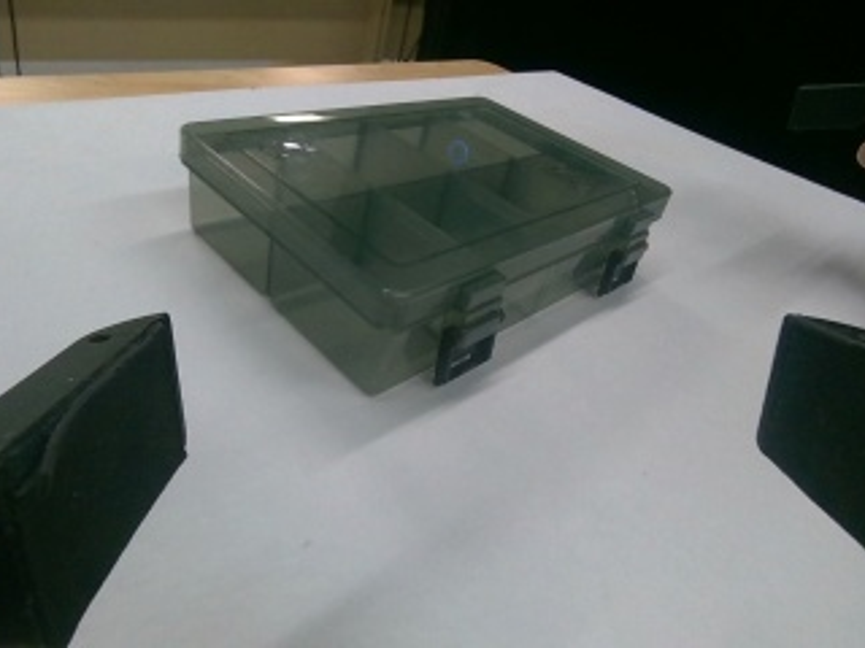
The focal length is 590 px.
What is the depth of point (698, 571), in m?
0.176
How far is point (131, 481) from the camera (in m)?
0.077
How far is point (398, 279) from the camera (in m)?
0.182
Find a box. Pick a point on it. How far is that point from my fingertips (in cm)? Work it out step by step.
Where the fingertips would meet: pixel (460, 334), depth ≈ 11.2 cm
Box: pixel (414, 220), depth ≈ 21.9 cm
Ahead = object depth - fingertip depth = 21.9 - 11.2 = 10.7 cm
Right of the fingertips ≈ -0.7 cm
Down from the fingertips ≈ -4.1 cm
Distance = sqrt(ahead^2 + right^2 + down^2) = sqrt(10.7^2 + (-0.7)^2 + (-4.1)^2) = 11.5 cm
